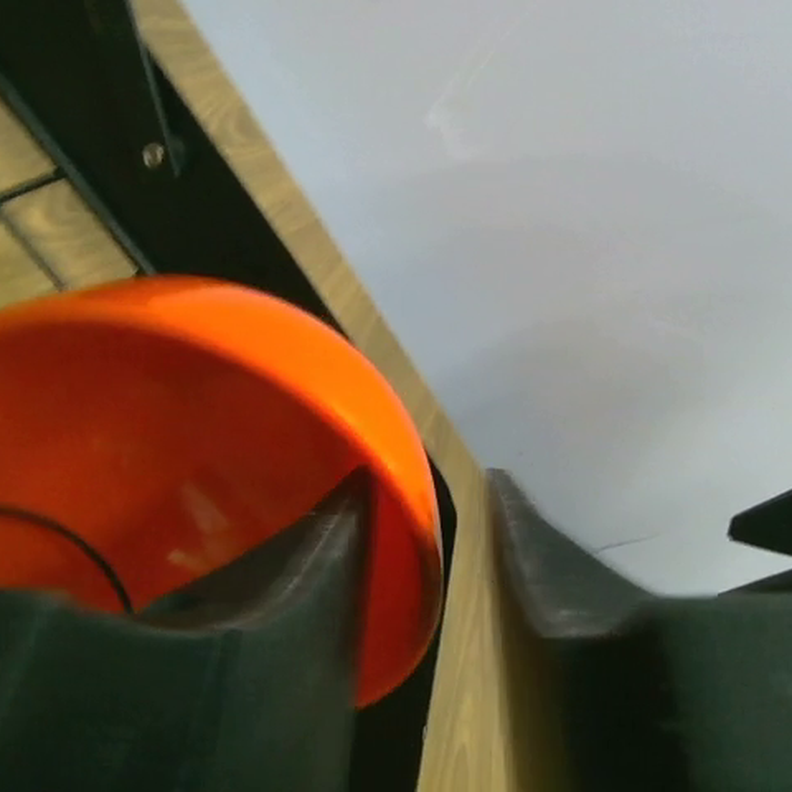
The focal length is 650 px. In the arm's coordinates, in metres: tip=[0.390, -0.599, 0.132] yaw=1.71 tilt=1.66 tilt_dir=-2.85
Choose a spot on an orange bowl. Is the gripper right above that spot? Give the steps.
Orange bowl: at (174, 416)
Spot straight below the gripper: (127, 610)
Error right in the picture ≈ -0.042 m (as if seen from straight overhead; perspective puts the point's pixel right of the landing spot)
Error up in the picture ≈ 0.009 m
Picture right, in the arm's axes = (cos(yaw), sin(yaw)) = (cos(1.71), sin(1.71)) = (-0.139, 0.990)
Picture up, in the arm's axes = (-sin(yaw), cos(yaw)) = (-0.990, -0.139)
Move = error right * picture right + error up * picture up = -0.042 * (-0.139, 0.990) + 0.009 * (-0.990, -0.139) = (-0.003, -0.043) m
Goal = tip + move = (0.390, -0.599) + (-0.003, -0.043) = (0.387, -0.642) m
Length of the move = sqrt((-0.003)^2 + (-0.043)^2) = 0.043 m
Lined up (within 0.02 m)? 0.043 >= 0.02, so no
